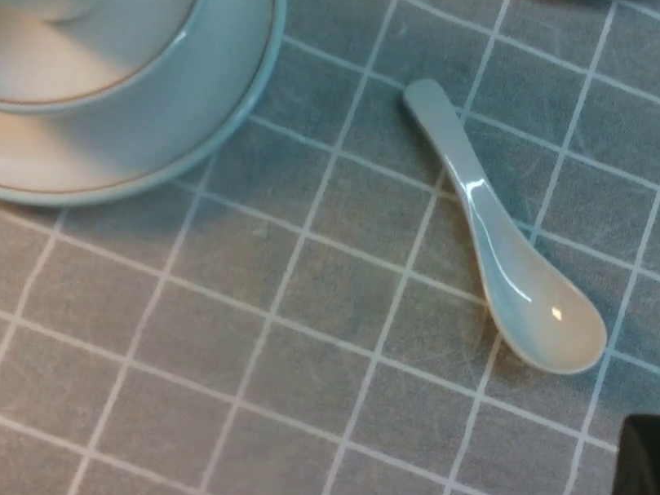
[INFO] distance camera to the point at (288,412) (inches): 12.4
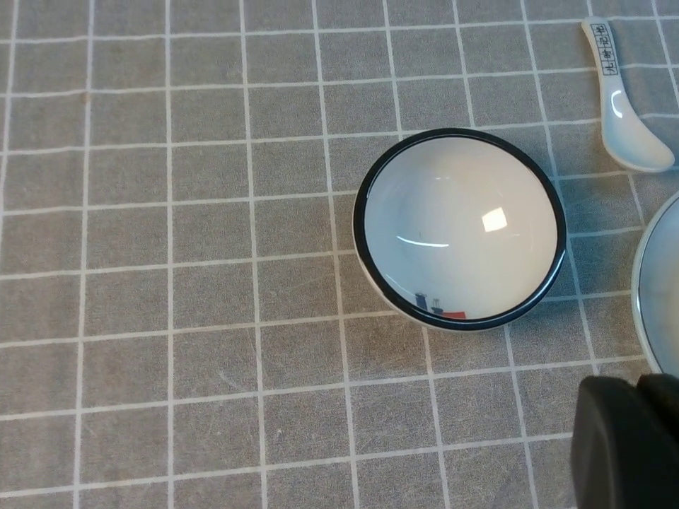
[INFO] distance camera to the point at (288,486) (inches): 13.5
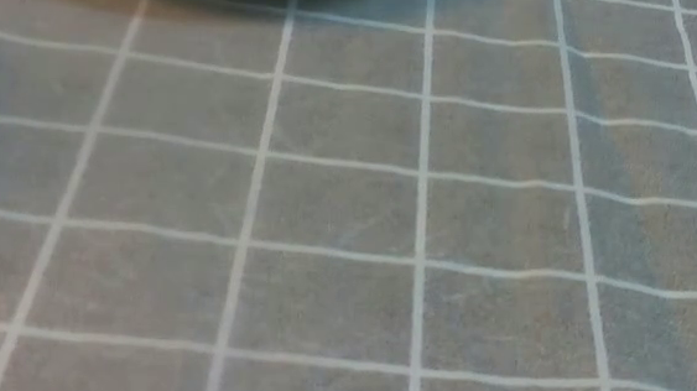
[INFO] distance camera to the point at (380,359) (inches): 11.2
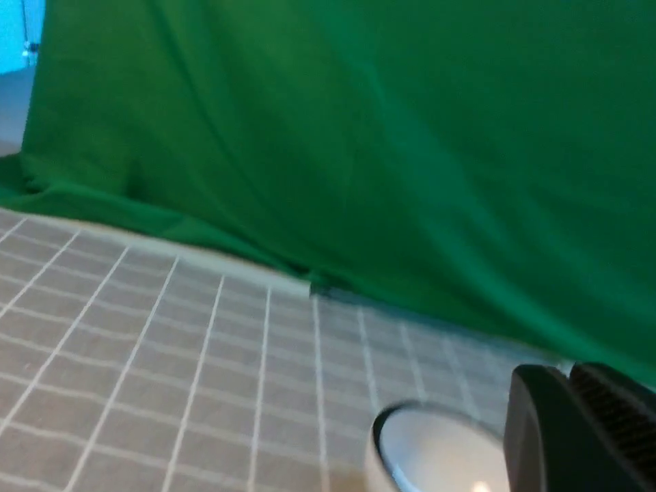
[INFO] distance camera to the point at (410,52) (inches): 24.3
